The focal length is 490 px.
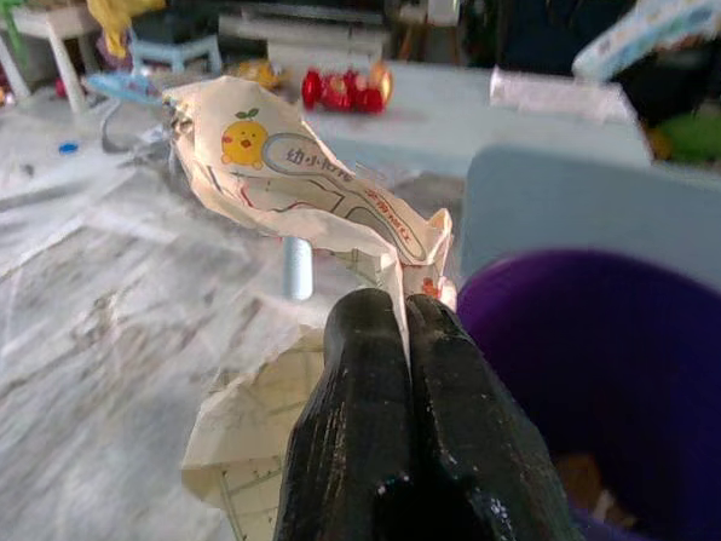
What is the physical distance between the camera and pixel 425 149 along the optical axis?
952 millimetres

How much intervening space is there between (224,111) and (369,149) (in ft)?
2.849

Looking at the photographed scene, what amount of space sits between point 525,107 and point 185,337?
3.175 ft

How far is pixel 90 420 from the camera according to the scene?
997 mm

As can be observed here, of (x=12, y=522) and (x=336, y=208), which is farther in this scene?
(x=12, y=522)

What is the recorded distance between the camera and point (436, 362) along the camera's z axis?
68mm

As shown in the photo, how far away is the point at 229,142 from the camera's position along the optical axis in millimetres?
125

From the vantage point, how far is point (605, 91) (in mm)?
1237

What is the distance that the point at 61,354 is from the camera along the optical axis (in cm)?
111.9

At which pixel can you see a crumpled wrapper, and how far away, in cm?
(321, 191), 12.0 cm

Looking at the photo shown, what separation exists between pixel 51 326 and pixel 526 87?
1309 mm

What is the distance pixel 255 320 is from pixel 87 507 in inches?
20.33

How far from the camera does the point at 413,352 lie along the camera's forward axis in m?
0.073

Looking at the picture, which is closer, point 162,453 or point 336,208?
point 336,208

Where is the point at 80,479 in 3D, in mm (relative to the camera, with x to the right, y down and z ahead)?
(-520, 389, 903)

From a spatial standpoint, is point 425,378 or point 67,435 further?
point 67,435

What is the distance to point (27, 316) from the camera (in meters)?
1.203

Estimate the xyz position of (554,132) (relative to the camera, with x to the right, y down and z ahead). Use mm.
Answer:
(410, -292, 1043)
